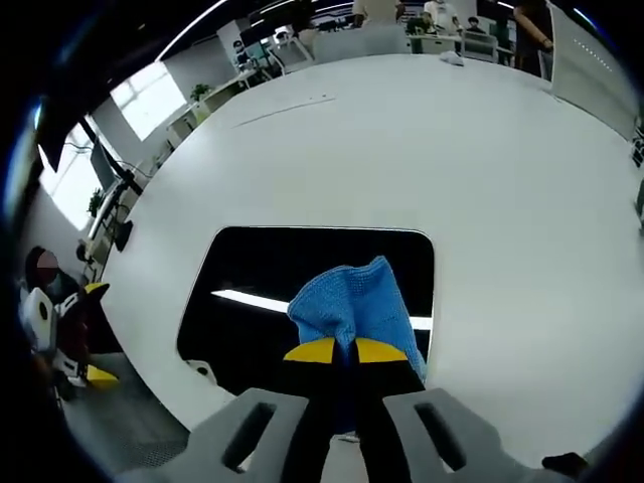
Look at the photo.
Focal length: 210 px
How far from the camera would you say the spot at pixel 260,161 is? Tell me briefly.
Approximately 29.6 centimeters.
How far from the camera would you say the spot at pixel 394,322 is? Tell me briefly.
Approximately 11.2 centimeters.
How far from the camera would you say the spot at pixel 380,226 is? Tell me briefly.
Approximately 17.8 centimeters.
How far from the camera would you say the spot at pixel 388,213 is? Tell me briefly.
Approximately 18.3 centimeters.
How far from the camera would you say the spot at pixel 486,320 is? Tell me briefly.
Approximately 11.6 centimeters.
